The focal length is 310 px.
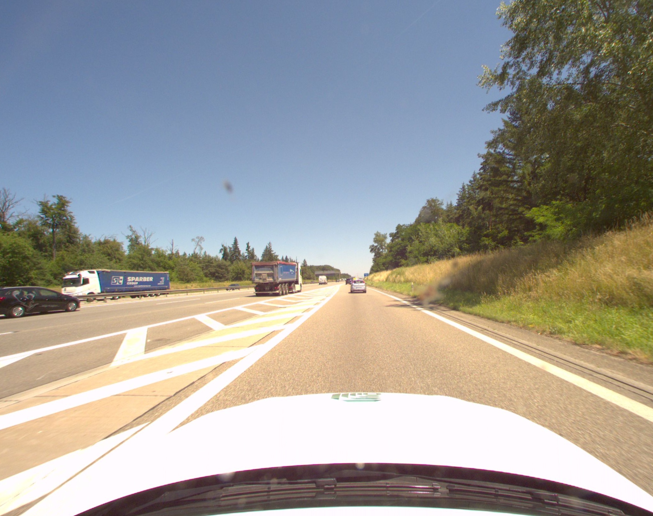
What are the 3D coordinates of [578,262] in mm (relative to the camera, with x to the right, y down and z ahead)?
(8933, 156, 10107)

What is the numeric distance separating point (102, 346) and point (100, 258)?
276 ft

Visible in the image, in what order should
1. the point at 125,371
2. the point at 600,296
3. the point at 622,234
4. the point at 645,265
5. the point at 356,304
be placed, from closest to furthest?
the point at 125,371
the point at 600,296
the point at 645,265
the point at 622,234
the point at 356,304

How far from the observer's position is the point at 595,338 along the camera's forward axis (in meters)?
5.72

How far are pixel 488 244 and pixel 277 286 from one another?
32.1m

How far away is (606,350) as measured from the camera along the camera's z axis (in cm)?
520

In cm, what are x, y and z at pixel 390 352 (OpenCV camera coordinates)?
(134, 193, 615)

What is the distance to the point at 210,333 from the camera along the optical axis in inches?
369

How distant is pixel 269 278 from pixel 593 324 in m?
24.5

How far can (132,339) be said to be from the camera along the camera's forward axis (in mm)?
8933

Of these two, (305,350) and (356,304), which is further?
(356,304)

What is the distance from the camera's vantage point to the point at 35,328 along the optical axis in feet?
39.4

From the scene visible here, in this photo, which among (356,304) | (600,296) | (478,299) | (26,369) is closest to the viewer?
(26,369)

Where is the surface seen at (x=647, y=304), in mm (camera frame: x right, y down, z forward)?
(7332, 1043, 6342)

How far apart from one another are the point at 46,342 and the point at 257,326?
5.55 meters

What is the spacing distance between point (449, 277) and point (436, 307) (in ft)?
23.9

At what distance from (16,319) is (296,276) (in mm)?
24545

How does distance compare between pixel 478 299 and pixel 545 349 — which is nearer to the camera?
pixel 545 349

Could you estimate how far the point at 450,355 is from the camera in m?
5.65

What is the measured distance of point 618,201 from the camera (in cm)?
1366

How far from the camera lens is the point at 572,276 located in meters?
8.89

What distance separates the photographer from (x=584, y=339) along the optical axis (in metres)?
5.88

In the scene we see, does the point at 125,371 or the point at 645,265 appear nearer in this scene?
the point at 125,371
